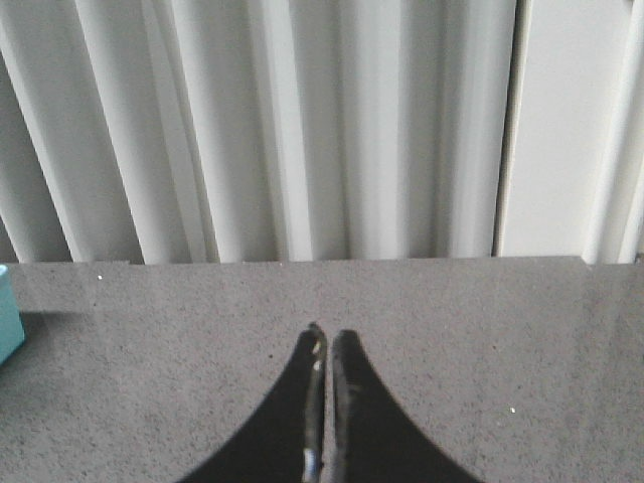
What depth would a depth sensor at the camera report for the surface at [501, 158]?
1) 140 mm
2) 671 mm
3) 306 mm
2) 671 mm
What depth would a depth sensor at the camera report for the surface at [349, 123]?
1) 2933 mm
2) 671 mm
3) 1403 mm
2) 671 mm
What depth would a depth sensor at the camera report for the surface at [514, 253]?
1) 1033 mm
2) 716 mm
2) 716 mm
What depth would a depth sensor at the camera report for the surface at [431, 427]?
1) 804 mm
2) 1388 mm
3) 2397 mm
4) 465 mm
4) 465 mm
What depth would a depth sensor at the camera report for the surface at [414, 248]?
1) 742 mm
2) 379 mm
1) 742 mm
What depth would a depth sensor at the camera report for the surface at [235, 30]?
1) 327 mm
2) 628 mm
2) 628 mm
